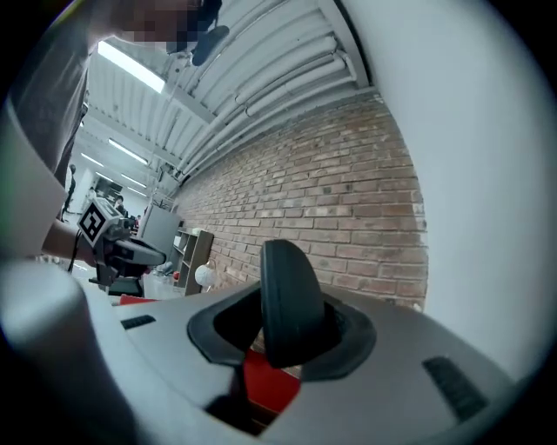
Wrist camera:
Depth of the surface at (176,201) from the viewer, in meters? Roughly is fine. Around 2.95 meters.
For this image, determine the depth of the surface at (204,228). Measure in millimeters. Around 1323 millimeters.
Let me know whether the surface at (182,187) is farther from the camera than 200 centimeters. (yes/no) Yes.
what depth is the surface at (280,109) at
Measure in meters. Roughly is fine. Around 1.05 meters.
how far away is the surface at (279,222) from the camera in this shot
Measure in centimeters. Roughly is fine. Around 75 centimeters.
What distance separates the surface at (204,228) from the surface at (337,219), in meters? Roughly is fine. Around 1.36 meters.
